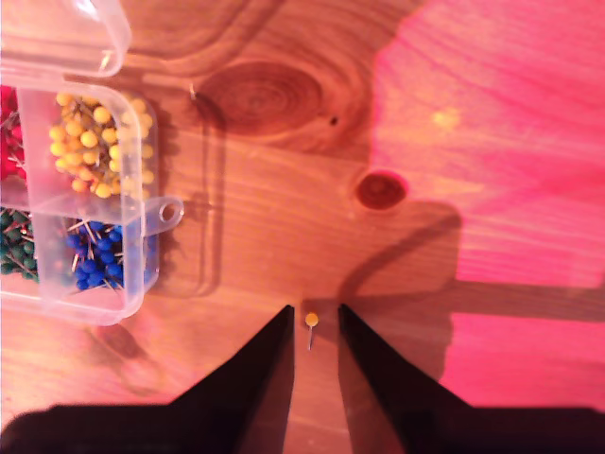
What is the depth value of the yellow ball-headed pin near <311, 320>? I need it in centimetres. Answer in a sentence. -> In this image, the depth of the yellow ball-headed pin near <311, 320> is roughly 13.3 cm.
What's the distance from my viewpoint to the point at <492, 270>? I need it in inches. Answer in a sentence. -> Relative to the camera, the point at <492, 270> sits at a depth of 4.8 in.
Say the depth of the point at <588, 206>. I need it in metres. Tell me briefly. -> The depth of the point at <588, 206> is 0.113 m.
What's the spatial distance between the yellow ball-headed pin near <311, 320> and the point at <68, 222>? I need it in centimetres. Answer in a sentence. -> The real-world distance between the yellow ball-headed pin near <311, 320> and the point at <68, 222> is approximately 7.6 cm.
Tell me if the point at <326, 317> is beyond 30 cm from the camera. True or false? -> False
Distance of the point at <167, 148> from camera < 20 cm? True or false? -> True
